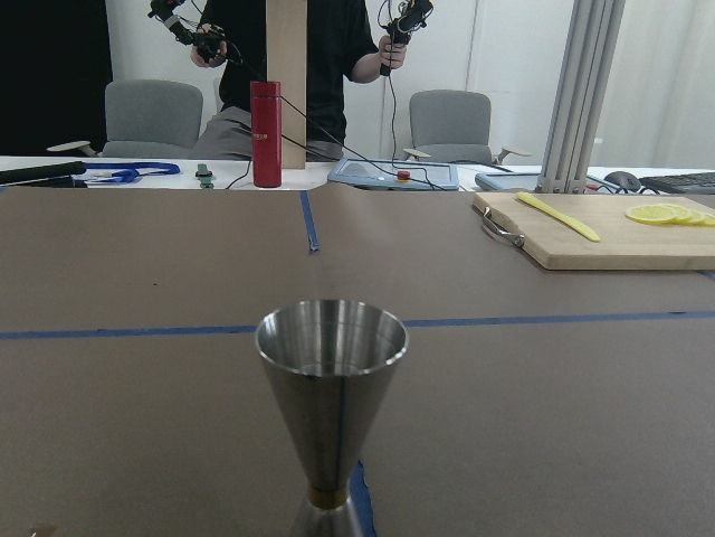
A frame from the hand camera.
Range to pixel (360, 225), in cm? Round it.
Looks like 63 centimeters.
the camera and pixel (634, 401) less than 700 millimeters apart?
yes
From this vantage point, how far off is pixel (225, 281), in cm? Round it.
That's 47 centimeters.
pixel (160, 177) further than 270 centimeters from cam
no
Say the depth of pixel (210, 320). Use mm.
402 millimeters from the camera.
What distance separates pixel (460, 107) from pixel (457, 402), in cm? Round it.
roughly 234 centimeters
